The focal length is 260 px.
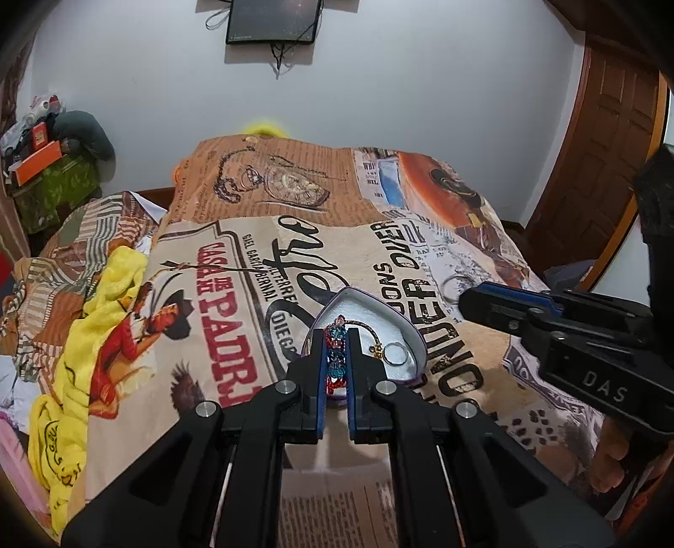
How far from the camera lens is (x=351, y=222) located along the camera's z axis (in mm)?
417

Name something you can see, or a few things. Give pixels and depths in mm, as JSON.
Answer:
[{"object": "printed blanket", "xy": [236, 295], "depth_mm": 234}]

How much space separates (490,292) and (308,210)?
1.175 feet

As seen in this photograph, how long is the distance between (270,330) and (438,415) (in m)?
0.182

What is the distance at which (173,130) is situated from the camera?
96.8 cm

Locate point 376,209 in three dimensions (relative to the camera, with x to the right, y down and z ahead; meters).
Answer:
(0.075, -0.121, 0.488)

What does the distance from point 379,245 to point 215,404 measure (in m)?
0.298

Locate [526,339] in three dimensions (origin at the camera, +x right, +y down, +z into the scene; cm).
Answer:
(8.3, 3.0, 8.9)

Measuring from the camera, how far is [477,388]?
0.177m

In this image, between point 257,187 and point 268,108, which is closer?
point 257,187

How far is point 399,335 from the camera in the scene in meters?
0.212

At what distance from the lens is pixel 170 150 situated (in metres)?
1.036

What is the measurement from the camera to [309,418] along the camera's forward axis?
68 mm

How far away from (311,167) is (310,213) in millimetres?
207

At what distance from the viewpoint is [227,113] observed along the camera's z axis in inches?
39.45

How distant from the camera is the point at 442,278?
30.9 centimetres

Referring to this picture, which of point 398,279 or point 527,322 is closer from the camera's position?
point 527,322

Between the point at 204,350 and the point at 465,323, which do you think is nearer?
the point at 204,350
